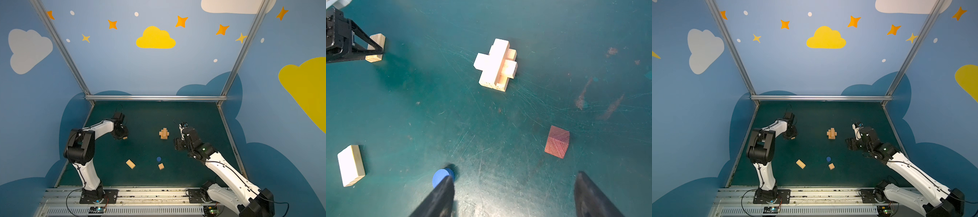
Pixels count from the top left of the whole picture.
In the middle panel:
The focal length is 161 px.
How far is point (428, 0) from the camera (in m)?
0.400
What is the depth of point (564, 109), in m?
0.266
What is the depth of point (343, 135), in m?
0.325
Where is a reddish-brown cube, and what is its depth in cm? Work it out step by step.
Pixel: (557, 141)
Endpoints: (553, 155), (562, 129)
Apparent size = sqrt((562 - 553)^2 + (155 - 129)^2) = 28 px
Real size: about 4.0 cm
Distance = focal length * real size / apparent size = 161 * 4.0 / 28 = 23.0 cm
